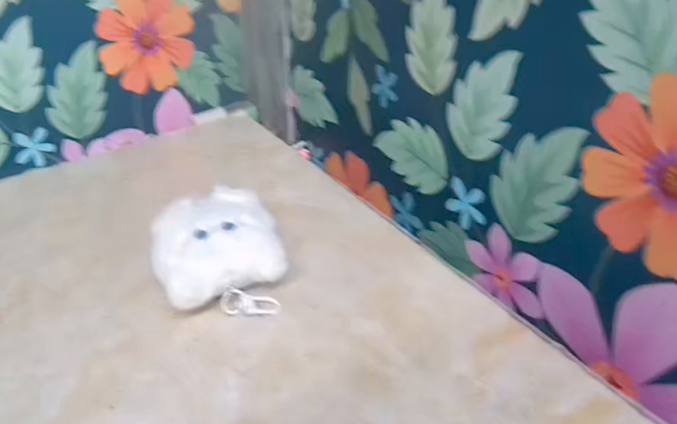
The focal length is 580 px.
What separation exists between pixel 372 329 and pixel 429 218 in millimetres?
105

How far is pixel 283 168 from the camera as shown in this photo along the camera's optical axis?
1.604 feet

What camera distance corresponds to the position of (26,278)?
0.344m

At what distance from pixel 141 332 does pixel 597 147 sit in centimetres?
24.1

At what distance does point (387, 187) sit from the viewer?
429mm

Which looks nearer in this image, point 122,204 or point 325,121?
point 122,204

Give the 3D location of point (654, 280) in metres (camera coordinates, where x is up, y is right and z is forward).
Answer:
(-0.030, 0.136, 0.288)

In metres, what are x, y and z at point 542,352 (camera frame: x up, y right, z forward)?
(-0.067, 0.099, 0.311)

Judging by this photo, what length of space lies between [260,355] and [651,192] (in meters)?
0.188

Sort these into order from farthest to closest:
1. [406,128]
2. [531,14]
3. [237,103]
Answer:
[237,103], [406,128], [531,14]

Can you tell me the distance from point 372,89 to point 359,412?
23.4 cm

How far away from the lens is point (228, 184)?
461 millimetres

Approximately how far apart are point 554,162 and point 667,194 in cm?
5.4

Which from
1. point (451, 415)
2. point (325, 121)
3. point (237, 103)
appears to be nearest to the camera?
point (451, 415)

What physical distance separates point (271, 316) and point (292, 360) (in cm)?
3.7

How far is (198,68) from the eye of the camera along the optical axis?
1.800 feet

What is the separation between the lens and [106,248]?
0.377 meters

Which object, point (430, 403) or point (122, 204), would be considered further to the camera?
point (122, 204)

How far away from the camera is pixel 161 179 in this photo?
470 millimetres

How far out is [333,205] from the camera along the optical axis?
0.448m

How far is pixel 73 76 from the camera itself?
48.0 centimetres

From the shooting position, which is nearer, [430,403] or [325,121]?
[430,403]

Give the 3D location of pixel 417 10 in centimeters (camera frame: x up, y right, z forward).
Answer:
(11.3, 4.5, 37.9)
